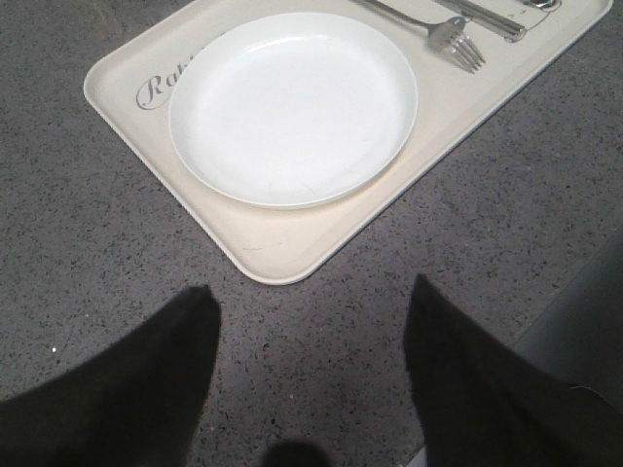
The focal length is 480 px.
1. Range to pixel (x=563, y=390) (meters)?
0.075 m
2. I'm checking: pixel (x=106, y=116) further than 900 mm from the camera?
No
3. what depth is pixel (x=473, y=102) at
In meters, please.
0.358 m
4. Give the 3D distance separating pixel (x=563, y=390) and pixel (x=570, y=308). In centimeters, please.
23.5 cm
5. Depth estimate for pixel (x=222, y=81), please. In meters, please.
0.389 m
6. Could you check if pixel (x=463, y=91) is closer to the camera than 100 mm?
No
